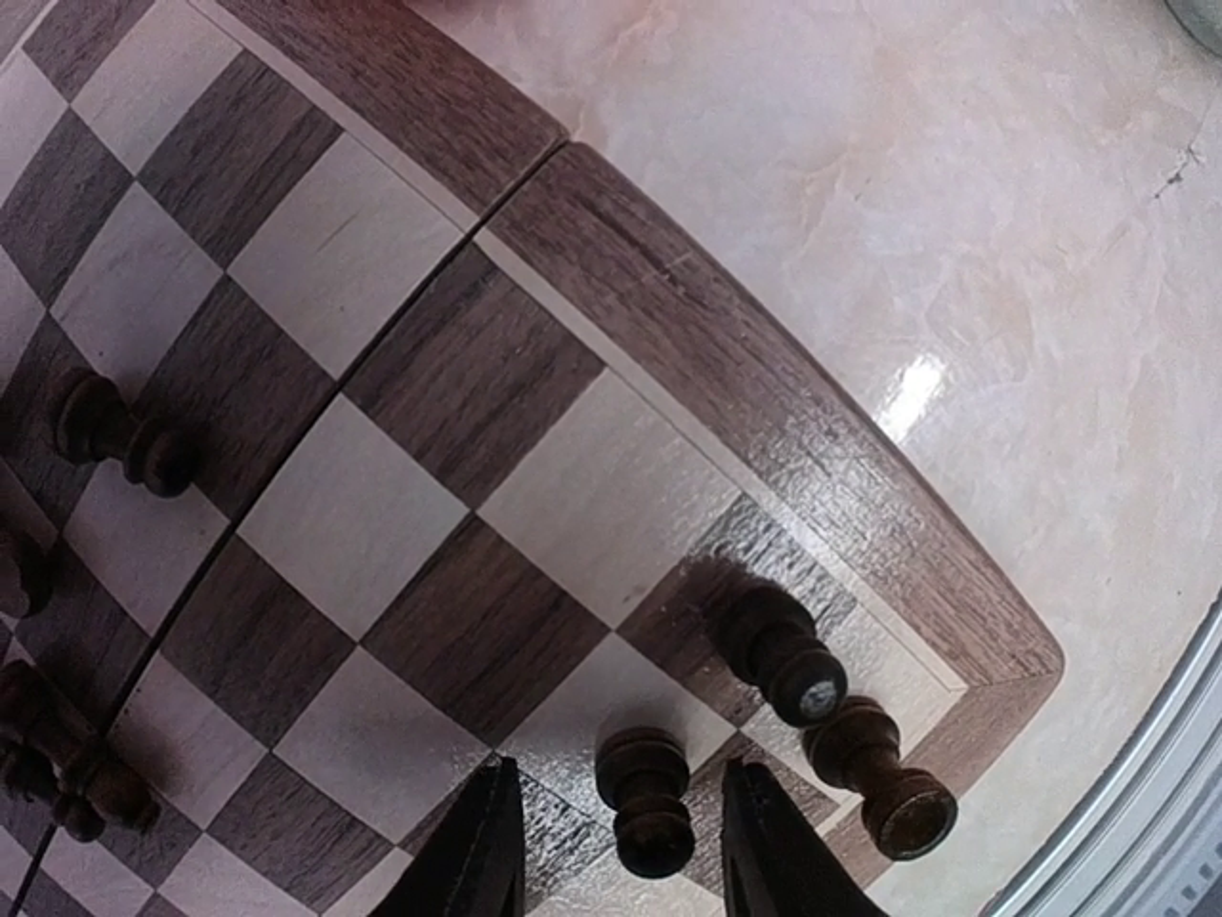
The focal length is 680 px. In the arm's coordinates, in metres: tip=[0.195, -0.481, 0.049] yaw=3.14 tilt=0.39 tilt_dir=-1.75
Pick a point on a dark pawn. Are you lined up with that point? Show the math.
Dark pawn: at (642, 774)
Going straight down, the gripper lands at: (621, 793)
Offset right in the image ~ 0.003 m
Offset up in the image ~ 0.000 m
Image right, in the arm's axes = (cos(yaw), sin(yaw)) = (cos(3.14), sin(3.14)) = (-1.000, 0.002)
Image up, in the arm's axes = (-sin(yaw), cos(yaw)) = (-0.002, -1.000)
Move = offset right * image right + offset up * image up = 0.003 * (-1.000, 0.002) + 0.000 * (-0.002, -1.000) = (-0.003, 0.000) m
Target = tip + move = (0.195, -0.481) + (-0.003, 0.000) = (0.192, -0.481) m
Distance to move = sqrt((-0.003)**2 + 0.000**2) = 0.003 m
Lined up (within 0.02 m)? 0.003 < 0.02, so yes
